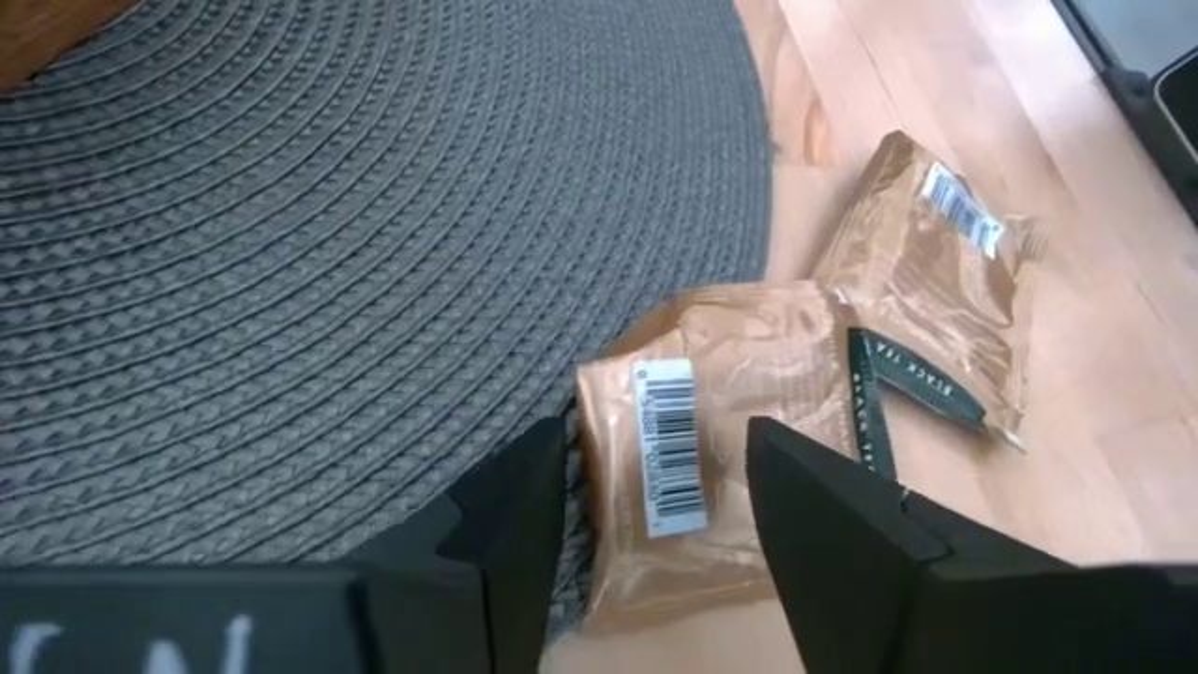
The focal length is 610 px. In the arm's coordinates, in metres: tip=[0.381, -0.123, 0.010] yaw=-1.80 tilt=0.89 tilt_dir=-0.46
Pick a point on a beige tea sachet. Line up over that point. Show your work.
Beige tea sachet: at (702, 440)
Going straight down, the gripper lands at: (660, 448)
Offset right in the picture ≈ 0.008 m
Offset up in the picture ≈ 0.002 m
Picture right, in the arm's axes = (cos(yaw), sin(yaw)) = (cos(-1.80), sin(-1.80)) = (-0.227, -0.974)
Picture up, in the arm's axes = (-sin(yaw), cos(yaw)) = (0.974, -0.227)
Move = offset right · picture right + offset up · picture up = 0.008 · (-0.227, -0.974) + 0.002 · (0.974, -0.227) = (0.000, -0.008) m
New position = tip + move = (0.381, -0.123) + (0.000, -0.008) = (0.381, -0.131) m
Length of the move = √(0.000² + (-0.008)²) = 0.008 m
Lined up already (within 0.02 m)? 0.008 < 0.02, so yes
